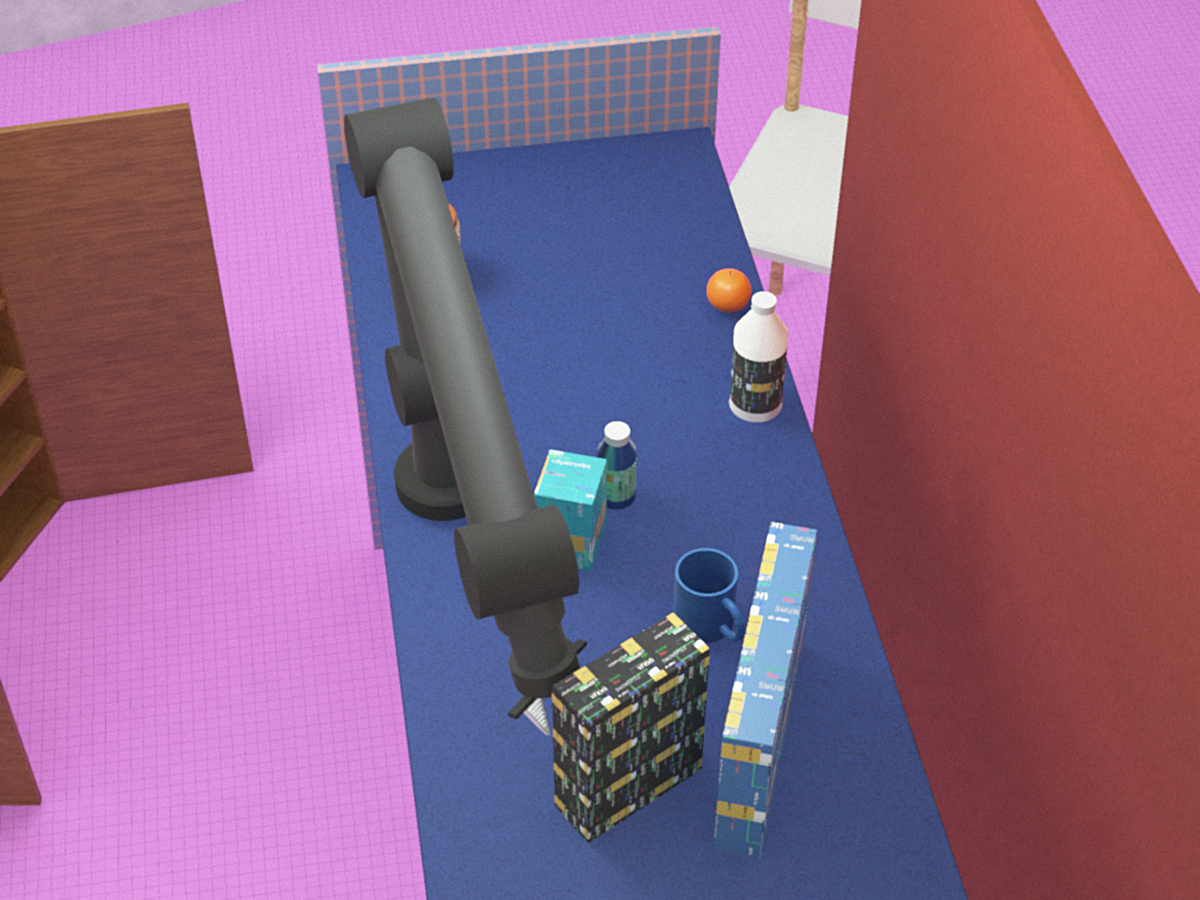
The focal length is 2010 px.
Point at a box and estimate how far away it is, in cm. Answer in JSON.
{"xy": [764, 690], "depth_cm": 206.7}
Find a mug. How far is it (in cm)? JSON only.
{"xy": [708, 595], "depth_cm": 230.7}
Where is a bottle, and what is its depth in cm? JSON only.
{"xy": [619, 465], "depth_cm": 245.7}
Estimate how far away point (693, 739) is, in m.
2.19
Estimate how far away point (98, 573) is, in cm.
357.8
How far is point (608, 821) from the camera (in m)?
2.18
